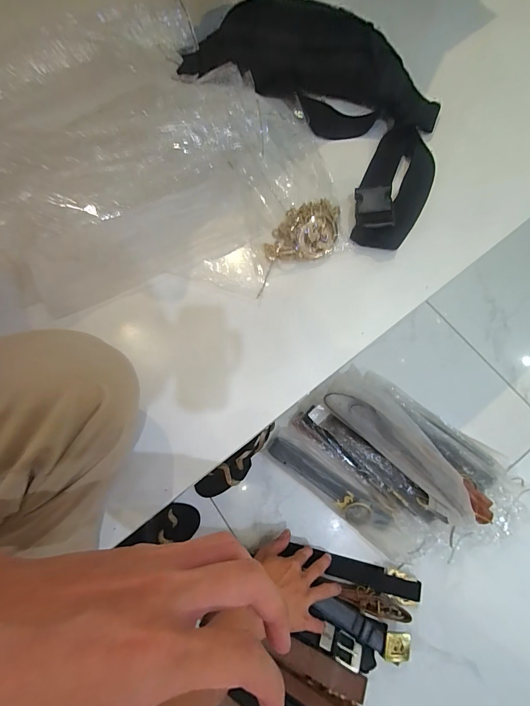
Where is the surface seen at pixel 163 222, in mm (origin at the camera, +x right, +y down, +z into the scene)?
(-129, -166, 410)

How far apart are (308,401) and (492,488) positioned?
0.331 meters

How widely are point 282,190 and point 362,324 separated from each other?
19.9 cm

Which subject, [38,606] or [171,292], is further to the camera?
[171,292]

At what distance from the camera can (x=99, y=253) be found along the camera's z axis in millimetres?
392

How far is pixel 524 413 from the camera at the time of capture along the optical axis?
63.2cm

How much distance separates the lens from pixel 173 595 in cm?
15.0

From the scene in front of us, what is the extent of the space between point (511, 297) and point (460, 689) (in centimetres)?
71.7

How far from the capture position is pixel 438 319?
682 mm

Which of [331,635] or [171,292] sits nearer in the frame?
[171,292]

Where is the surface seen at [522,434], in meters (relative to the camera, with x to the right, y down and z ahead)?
(0.494, 0.157, 0.618)

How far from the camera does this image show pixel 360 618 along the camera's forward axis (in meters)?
0.508

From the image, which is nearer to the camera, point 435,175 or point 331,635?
point 435,175

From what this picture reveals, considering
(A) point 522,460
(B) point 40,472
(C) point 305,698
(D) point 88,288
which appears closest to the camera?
(B) point 40,472

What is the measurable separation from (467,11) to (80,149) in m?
0.602

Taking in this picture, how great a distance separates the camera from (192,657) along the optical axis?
134 millimetres

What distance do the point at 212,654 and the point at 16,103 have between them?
1.748 ft

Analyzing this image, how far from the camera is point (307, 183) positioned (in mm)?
415

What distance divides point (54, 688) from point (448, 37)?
79.5 cm

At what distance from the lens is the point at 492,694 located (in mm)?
508

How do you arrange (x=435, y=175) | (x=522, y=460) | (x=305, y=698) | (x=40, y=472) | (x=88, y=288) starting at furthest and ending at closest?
1. (x=522, y=460)
2. (x=305, y=698)
3. (x=435, y=175)
4. (x=88, y=288)
5. (x=40, y=472)

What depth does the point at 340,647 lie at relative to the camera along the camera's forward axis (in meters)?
0.495

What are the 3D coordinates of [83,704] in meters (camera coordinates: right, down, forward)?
(-0.066, 0.128, 0.117)
